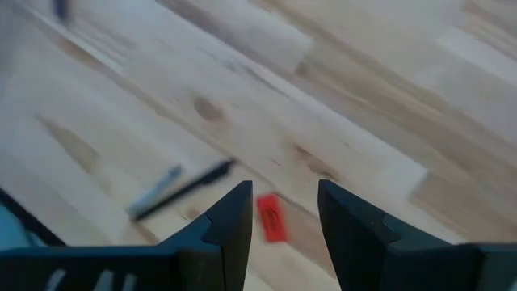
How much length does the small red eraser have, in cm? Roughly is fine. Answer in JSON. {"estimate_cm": 5}
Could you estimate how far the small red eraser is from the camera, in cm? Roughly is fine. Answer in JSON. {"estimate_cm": 26}
